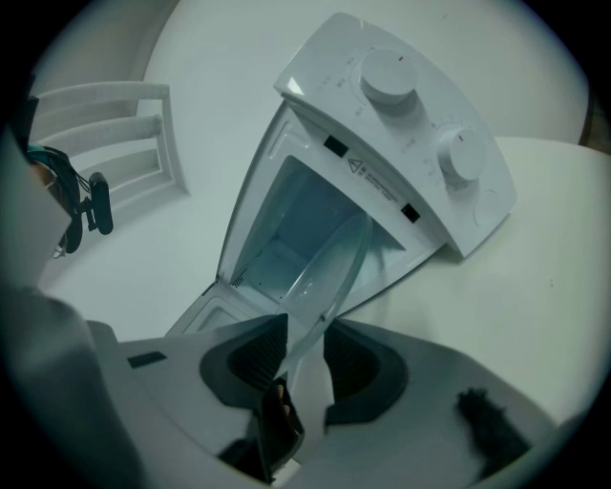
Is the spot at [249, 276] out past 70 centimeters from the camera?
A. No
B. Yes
A.
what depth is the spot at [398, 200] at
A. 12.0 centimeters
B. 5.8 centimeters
A.
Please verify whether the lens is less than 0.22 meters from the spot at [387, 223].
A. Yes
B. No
A.
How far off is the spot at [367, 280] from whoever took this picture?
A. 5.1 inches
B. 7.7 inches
B.
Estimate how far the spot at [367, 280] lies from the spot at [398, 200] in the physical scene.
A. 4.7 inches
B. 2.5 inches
A.
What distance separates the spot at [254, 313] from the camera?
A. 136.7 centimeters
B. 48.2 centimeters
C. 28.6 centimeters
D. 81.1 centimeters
C.
